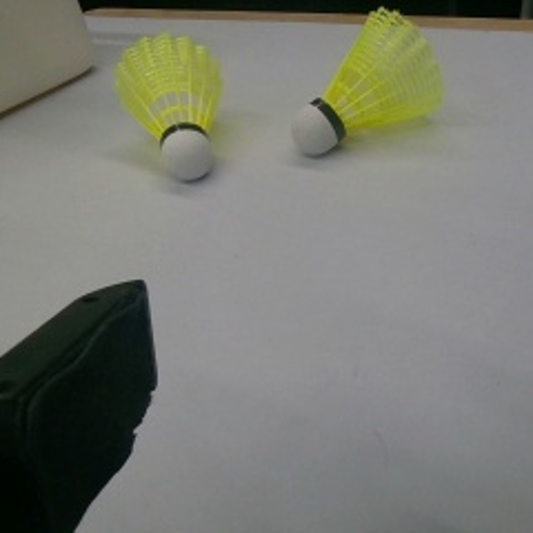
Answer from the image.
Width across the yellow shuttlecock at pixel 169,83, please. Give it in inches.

2.2 inches or so.

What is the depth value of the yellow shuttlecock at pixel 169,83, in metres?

0.266 metres or so.

